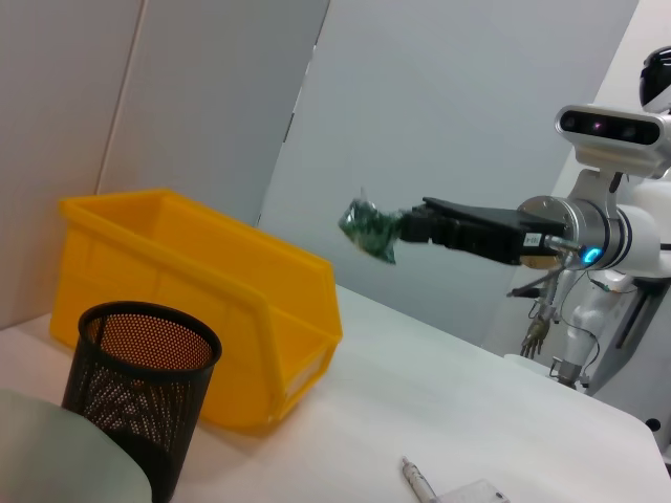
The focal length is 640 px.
Q1. Out of the point at (x=342, y=137) and the point at (x=117, y=189), which one is the farther away?
A1. The point at (x=342, y=137)

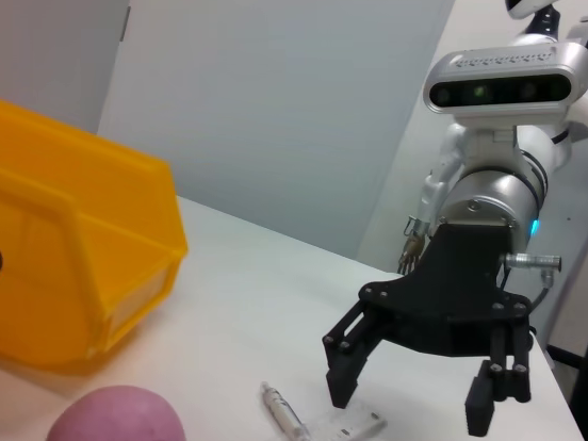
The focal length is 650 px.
Q2. Out of the point at (x=141, y=199) and the yellow bin near (x=52, y=249), which one is the farther away?
A2. The point at (x=141, y=199)

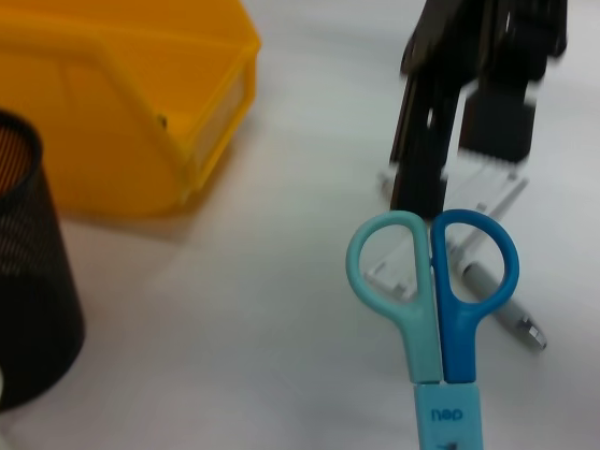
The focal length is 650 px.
Q3. Out of the blue plastic-handled scissors near (x=436, y=315) and the point at (x=389, y=143), which one is the farther away?
A3. The point at (x=389, y=143)

